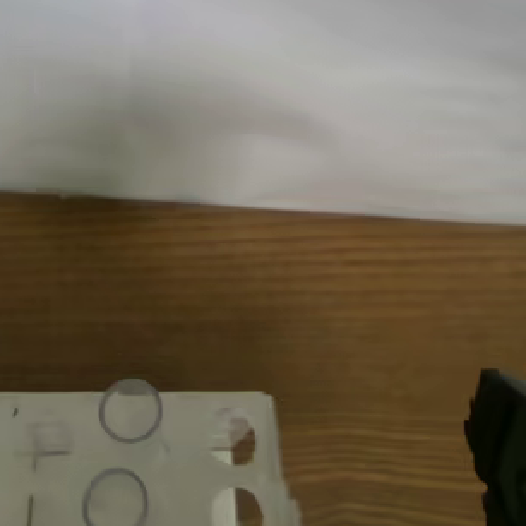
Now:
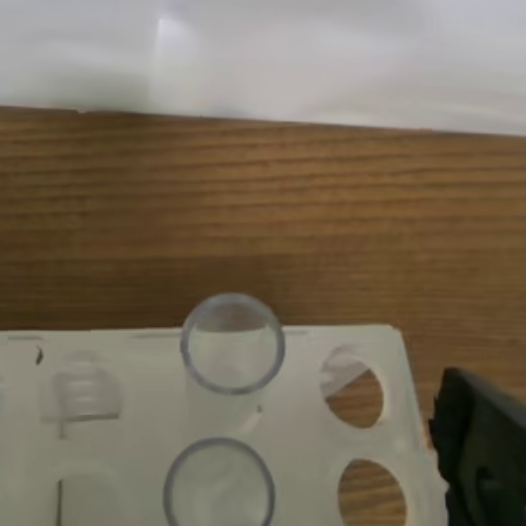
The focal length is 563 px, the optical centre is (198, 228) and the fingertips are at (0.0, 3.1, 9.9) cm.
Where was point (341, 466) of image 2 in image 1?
[228, 492]
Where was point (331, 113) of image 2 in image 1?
[271, 201]
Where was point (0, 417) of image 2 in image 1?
out of view
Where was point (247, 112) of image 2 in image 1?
[202, 198]
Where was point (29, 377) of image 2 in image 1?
[8, 426]
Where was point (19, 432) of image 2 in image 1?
out of view
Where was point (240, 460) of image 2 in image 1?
[132, 484]
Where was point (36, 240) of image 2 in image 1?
[22, 306]
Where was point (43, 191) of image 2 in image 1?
[28, 265]
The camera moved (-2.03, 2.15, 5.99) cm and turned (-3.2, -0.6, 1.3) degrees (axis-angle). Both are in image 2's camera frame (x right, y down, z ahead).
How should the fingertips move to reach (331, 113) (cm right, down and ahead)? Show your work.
In image 1: (271, 201)
Lens distortion: small
Corrected for the turn = (271, 201) rotated by (3.2, 0.6, -1.3) degrees = (276, 168)
Shift in x = 276 - 331 = -55 px
Pixels from centre = 276 - 198 = 78 px
Depth = (focal length × move right - pixels from centre × move ahead) / shift = (563 × (-2.03) - 78 × 5.99) / (-55) = (-1142.89 - 467.22) / (-55) = -1610.11 / (-55) = 29.3 cm
Right of the camera = (x - centre x) × depth / focal length = (331 - 198) × 29.3 / 563 = 6.9 cm
Down from the camera = (y - centre y) × depth / focal length = (113 - 228) × 29.3 / 563 = -6.0 cm
From the fingertips = (right, down, depth) - fingertips = (6.9, -6.0, 29.3) - (0.0, 3.1, 9.9) = (6.9, -9.1, 19.4) cm
Would the fingertips close on that exact spot? no
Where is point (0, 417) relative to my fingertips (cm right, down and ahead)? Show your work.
In image 1: out of view, so can't triangulate
Depth ≈ 11.9 cm
Right of the camera = (x - centre x) × depth / focal length = (0 - 198) × 11.9 / 563 = -4.2 cm
Down from the camera = (y - centre y) × depth / focal length = (417 - 228) × 11.9 / 563 = 4.0 cm
From the fingertips = (right, down, depth) - fingertips = (-4.2, 4.0, 11.9) - (0.0, 3.1, 9.9) = (-4.2, 0.9, 2.0) cm
Would the fingertips close on that exact spot? no
